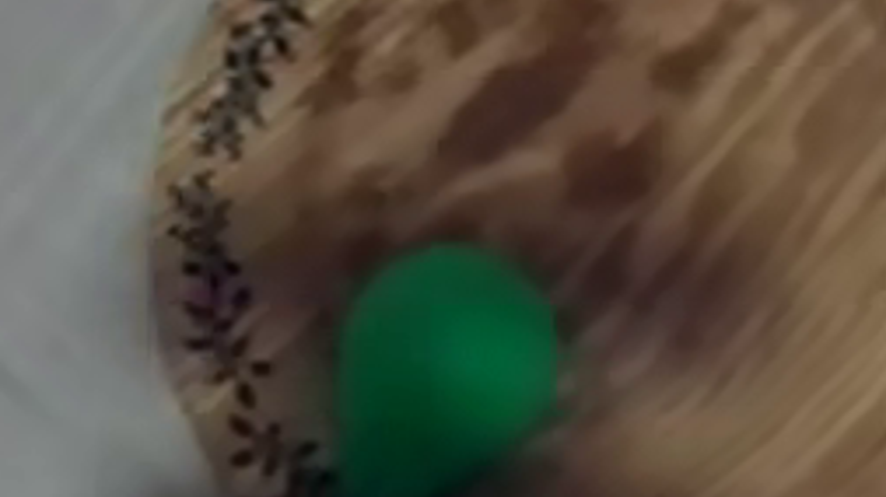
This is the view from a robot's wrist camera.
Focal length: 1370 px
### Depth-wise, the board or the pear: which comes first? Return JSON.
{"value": "pear"}

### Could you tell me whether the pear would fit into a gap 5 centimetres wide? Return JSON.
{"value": false}

